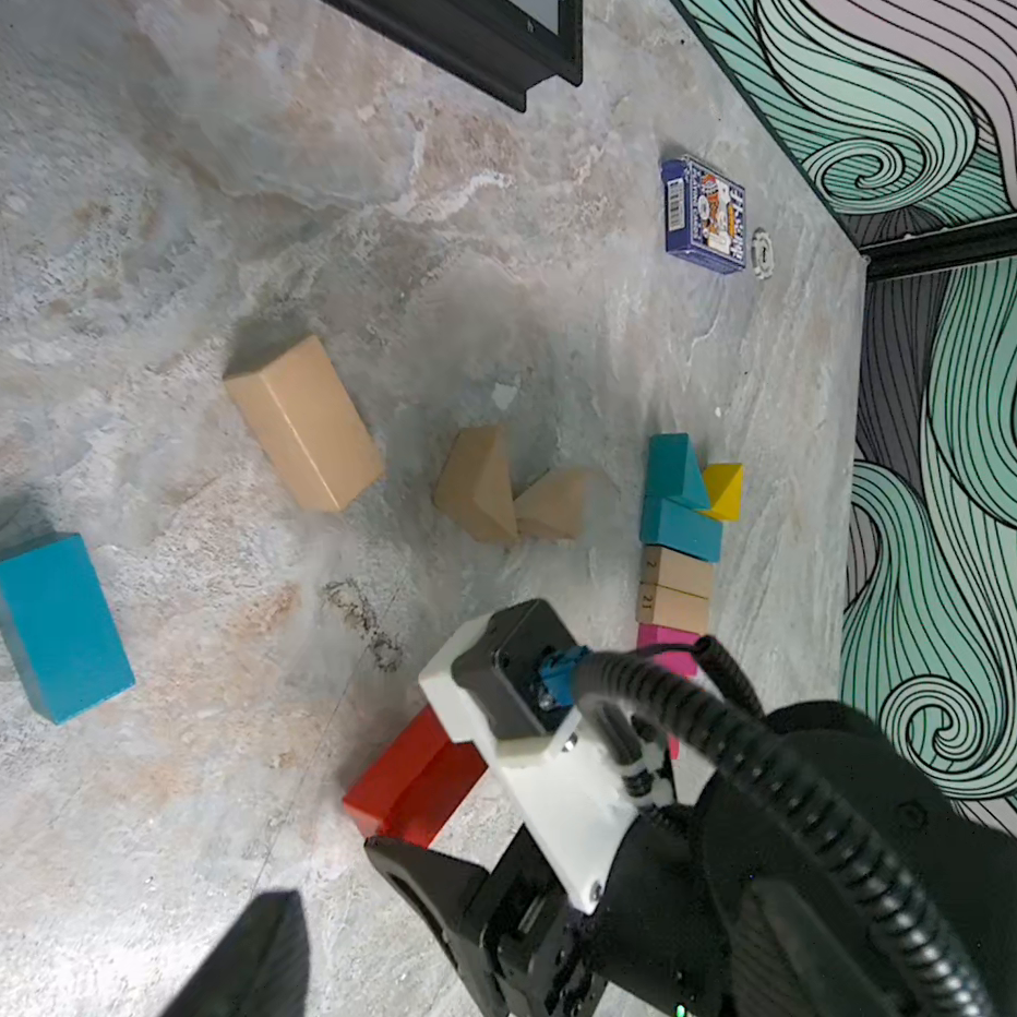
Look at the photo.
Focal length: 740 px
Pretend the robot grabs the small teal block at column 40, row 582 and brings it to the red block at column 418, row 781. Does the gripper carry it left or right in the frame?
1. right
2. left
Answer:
1
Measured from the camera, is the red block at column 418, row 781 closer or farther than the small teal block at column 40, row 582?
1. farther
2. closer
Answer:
1
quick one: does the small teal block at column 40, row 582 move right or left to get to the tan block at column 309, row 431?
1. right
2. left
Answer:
1
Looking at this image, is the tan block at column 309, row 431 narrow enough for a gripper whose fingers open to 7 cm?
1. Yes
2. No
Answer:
1
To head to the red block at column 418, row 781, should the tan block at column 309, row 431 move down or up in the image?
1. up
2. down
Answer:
2
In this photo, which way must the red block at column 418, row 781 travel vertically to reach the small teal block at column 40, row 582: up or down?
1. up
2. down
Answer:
1
